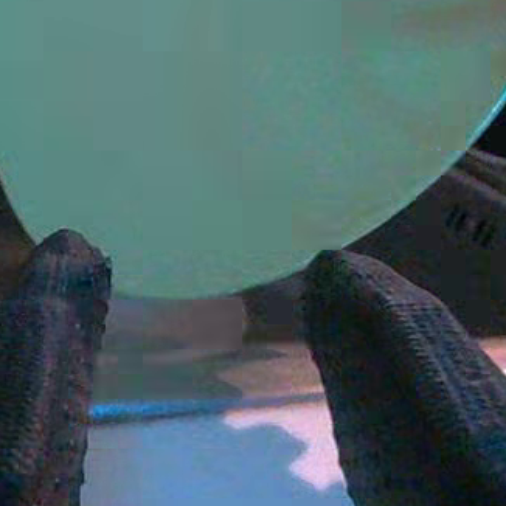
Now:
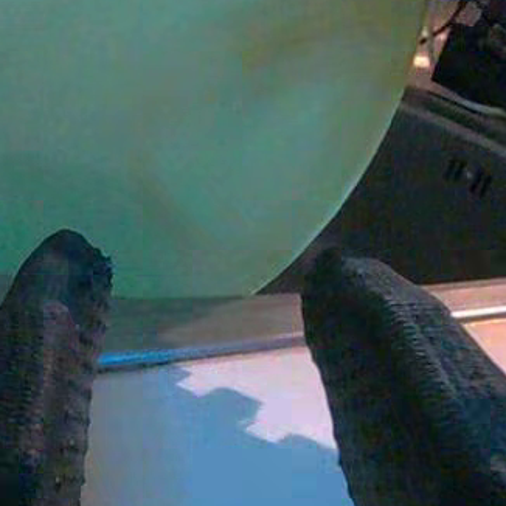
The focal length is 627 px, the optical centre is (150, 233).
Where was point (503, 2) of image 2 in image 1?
moved
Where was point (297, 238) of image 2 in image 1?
hidden
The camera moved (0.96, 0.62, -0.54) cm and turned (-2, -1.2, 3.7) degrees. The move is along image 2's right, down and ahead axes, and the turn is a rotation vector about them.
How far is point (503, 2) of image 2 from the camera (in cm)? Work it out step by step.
In image 1: it moved, so can't triangulate
Depth ~ 14.0 cm
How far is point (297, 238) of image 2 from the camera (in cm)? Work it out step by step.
In image 1: hidden, so can't triangulate
Depth ~ 18.7 cm
